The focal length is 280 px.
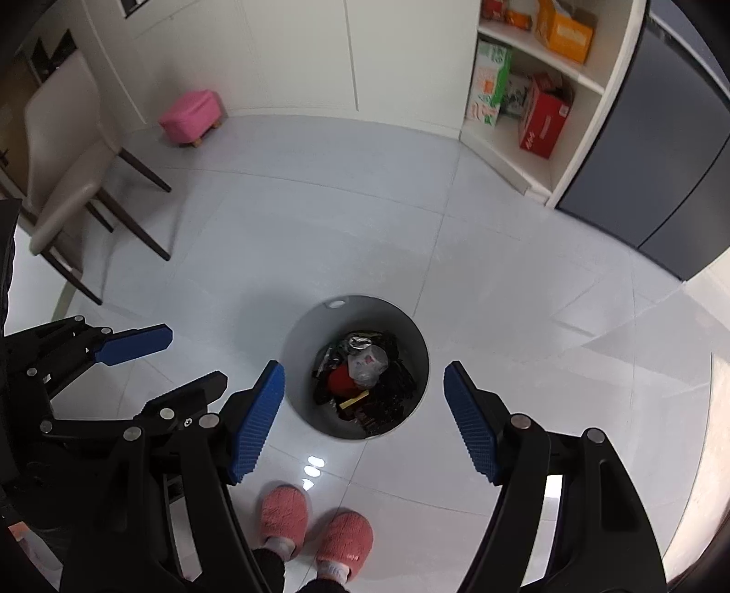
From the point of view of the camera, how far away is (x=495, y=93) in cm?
74.4

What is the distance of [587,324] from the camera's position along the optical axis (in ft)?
2.05

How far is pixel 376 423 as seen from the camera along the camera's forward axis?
1.756 feet

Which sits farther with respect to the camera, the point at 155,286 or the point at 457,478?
the point at 155,286

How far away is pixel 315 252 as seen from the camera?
2.516ft

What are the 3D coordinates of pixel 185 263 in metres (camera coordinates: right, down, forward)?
(-0.600, -0.111, 0.799)

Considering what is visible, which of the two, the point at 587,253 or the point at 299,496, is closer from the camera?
the point at 299,496

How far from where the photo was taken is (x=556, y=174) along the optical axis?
0.72m

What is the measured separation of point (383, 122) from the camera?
100.2cm

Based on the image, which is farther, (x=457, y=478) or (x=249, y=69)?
(x=249, y=69)

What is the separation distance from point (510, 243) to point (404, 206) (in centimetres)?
33.8

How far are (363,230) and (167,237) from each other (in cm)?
74.4

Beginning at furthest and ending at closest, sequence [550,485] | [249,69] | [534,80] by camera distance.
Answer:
[249,69] → [534,80] → [550,485]

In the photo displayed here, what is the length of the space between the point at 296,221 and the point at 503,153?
0.75m

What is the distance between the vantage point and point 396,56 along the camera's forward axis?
2.299 feet

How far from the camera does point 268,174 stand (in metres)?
0.92

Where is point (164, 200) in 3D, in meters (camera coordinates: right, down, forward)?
(-0.875, -0.419, 0.950)

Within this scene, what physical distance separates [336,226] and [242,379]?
1.628 ft

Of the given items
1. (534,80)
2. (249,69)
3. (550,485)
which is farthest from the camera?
(249,69)

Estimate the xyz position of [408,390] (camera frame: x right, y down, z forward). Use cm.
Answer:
(8.7, 18.8, 54.0)

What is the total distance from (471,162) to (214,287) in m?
0.95

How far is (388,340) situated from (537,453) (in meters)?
0.51

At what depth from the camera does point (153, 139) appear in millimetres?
1238
